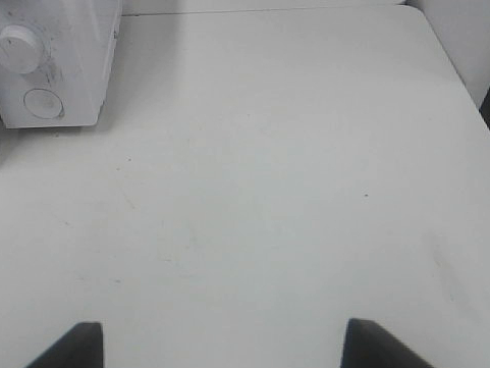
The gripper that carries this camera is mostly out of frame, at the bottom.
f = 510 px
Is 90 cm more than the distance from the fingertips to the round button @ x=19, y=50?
yes
